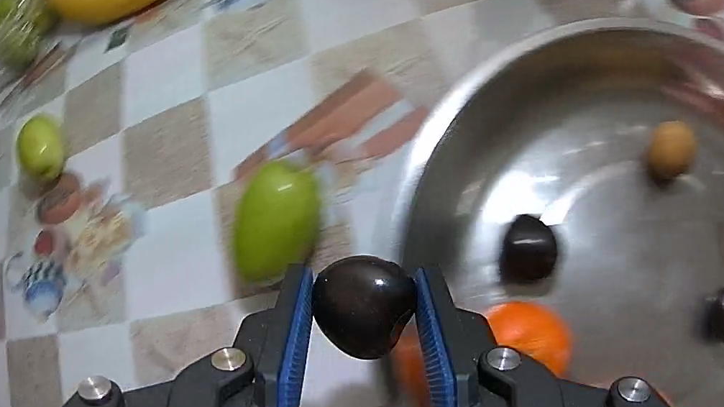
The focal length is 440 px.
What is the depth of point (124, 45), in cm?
29.2
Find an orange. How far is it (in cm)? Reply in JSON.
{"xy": [530, 335], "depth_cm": 13.7}
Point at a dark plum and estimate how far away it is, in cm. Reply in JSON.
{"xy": [365, 306], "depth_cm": 11.1}
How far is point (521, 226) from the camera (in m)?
0.165
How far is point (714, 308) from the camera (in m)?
0.134
